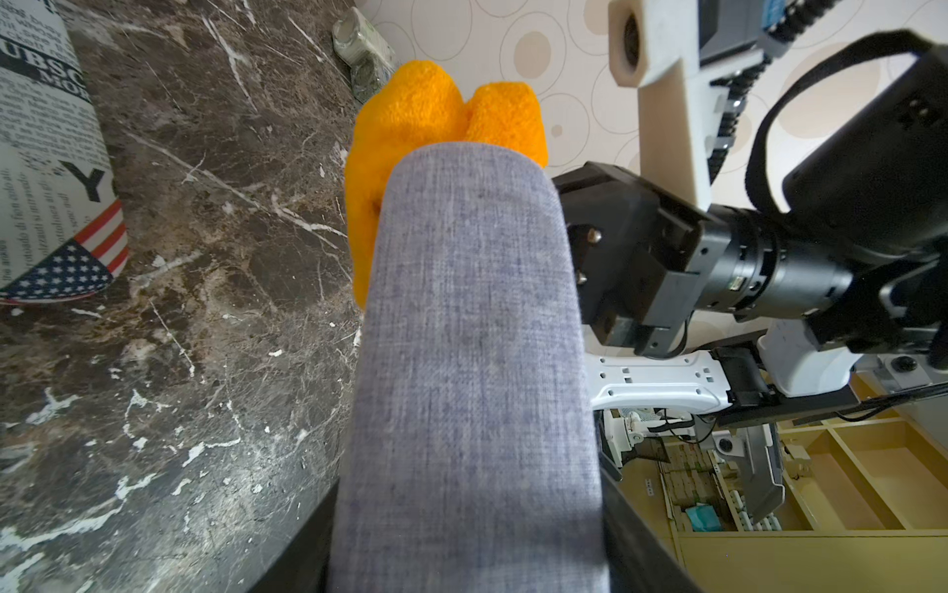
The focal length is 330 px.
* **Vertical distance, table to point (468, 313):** 0.203m
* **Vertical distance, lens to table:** 0.238m
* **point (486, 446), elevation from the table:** 0.203m
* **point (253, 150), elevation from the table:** 0.000m
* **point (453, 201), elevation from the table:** 0.202m
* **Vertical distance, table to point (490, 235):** 0.209m
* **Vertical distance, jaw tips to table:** 0.184m
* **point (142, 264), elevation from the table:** 0.000m
